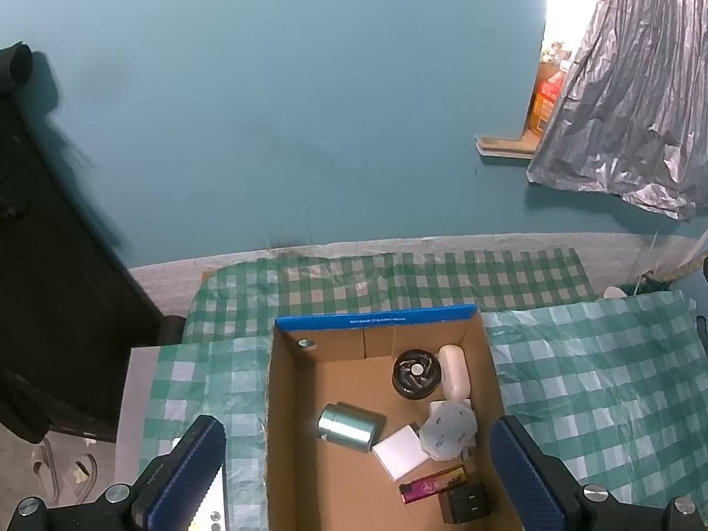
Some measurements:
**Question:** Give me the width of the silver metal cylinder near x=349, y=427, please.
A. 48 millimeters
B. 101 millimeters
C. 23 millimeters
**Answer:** A

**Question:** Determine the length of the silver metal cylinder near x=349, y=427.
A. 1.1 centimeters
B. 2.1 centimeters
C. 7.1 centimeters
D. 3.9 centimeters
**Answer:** C

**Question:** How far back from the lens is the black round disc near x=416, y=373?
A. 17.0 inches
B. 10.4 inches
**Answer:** A

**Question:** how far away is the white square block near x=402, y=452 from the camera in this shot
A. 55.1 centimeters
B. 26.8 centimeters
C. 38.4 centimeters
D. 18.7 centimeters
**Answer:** C

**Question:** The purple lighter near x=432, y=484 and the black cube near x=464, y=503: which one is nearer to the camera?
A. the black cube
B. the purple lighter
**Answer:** A

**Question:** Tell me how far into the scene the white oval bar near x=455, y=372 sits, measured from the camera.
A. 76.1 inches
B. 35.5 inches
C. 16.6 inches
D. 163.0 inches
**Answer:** C

